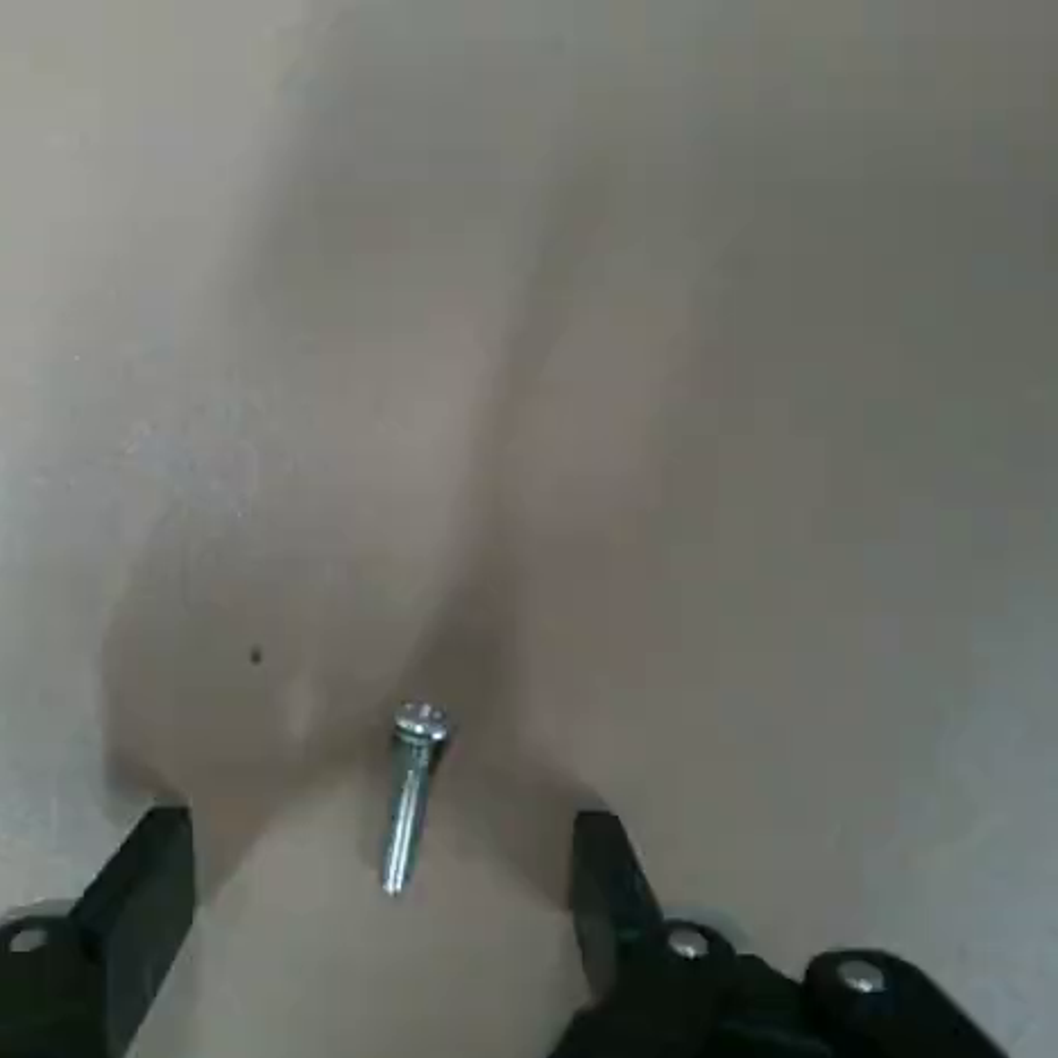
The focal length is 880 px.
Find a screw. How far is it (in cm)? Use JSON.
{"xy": [411, 798], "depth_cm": 14.9}
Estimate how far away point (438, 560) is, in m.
0.14
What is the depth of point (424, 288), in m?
0.14
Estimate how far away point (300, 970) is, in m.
0.16
